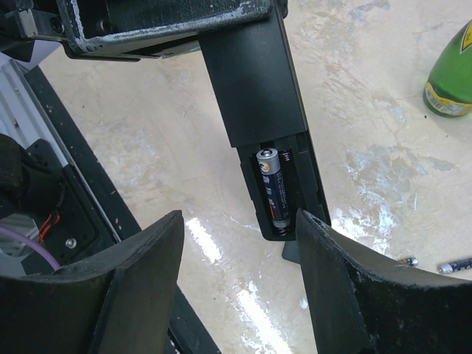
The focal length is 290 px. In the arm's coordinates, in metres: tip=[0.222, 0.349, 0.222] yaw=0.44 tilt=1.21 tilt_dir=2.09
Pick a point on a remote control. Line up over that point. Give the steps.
Remote control: at (265, 88)
Spot straight below the gripper: (277, 252)
Offset right in the picture ≈ 0.020 m, after correcting for the viewing angle (in raw pixels, the point is left of the landing spot)
Offset up in the picture ≈ 0.048 m
Picture right, in the arm's axes = (cos(yaw), sin(yaw)) = (cos(0.44), sin(0.44)) = (0.905, 0.426)
Picture up, in the arm's axes = (-sin(yaw), cos(yaw)) = (-0.426, 0.905)
Move = offset right × picture right + offset up × picture up = 0.020 × (0.905, 0.426) + 0.048 × (-0.426, 0.905) = (-0.002, 0.052) m
Goal = tip + move = (0.222, 0.349) + (-0.002, 0.052) = (0.220, 0.401) m
Distance to move = √((-0.002)² + 0.052²) = 0.052 m
Lined up to begin with (within 0.02 m)? 0.052 ≥ 0.02, so no
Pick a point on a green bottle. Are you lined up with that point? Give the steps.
Green bottle: at (451, 74)
Spot straight below the gripper: (277, 252)
Offset right in the picture ≈ 0.185 m
Offset up in the picture ≈ 0.158 m
Picture right, in the arm's axes = (cos(yaw), sin(yaw)) = (cos(0.44), sin(0.44)) = (0.905, 0.426)
Picture up, in the arm's axes = (-sin(yaw), cos(yaw)) = (-0.426, 0.905)
Move = offset right × picture right + offset up × picture up = 0.185 × (0.905, 0.426) + 0.158 × (-0.426, 0.905) = (0.100, 0.222) m
Goal = tip + move = (0.222, 0.349) + (0.100, 0.222) = (0.322, 0.571) m
Distance to move = √(0.100² + 0.222²) = 0.243 m
Lined up (within 0.02 m)? 0.243 ≥ 0.02, so no
